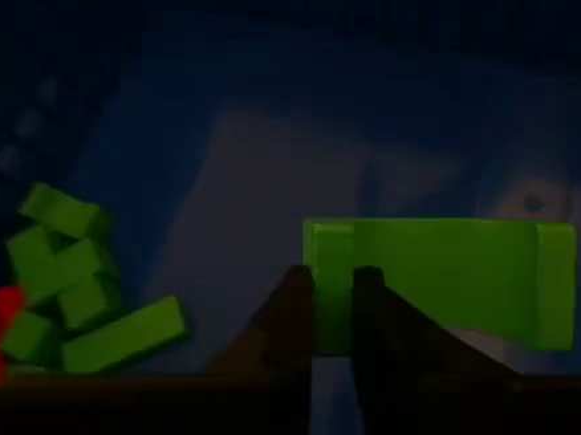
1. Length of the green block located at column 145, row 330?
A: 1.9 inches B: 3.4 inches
B
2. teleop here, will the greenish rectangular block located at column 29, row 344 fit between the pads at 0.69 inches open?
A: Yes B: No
B
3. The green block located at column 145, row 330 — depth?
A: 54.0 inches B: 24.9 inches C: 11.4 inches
C
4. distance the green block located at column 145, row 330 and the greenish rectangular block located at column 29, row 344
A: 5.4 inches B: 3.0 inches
B
